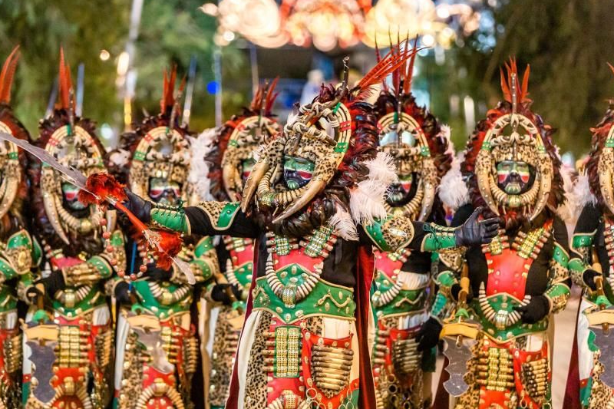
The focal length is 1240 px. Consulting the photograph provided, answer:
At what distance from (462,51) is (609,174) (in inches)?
406

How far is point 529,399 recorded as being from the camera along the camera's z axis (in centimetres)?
749

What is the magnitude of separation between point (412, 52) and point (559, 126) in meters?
6.62

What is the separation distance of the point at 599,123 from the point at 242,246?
2.44 m

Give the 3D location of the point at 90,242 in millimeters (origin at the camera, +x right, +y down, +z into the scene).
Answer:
(-1413, 246, 8079)

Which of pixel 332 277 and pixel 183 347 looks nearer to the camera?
pixel 332 277

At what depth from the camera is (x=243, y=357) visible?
6.56 metres

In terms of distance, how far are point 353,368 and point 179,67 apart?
1898 cm

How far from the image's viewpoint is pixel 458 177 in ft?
26.8

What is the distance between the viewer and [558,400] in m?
10.9

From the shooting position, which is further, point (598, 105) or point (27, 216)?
point (598, 105)

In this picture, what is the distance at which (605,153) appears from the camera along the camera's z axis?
24.8 feet

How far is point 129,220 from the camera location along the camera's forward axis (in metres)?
7.29

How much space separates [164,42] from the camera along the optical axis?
23951 millimetres

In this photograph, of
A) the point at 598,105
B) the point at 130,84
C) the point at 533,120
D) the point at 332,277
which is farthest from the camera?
the point at 130,84

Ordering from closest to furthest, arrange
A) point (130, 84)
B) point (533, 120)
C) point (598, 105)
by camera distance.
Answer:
point (533, 120)
point (598, 105)
point (130, 84)

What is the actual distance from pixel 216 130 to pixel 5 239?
178 centimetres

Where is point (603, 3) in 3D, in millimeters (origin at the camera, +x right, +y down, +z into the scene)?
(3131, -2122, 13018)

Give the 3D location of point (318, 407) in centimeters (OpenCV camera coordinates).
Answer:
(6, 105, 638)

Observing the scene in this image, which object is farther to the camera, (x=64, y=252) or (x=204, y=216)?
(x=64, y=252)

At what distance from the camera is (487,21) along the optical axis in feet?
54.2

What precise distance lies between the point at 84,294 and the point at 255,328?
191 centimetres

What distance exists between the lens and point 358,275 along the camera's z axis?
22.1 feet
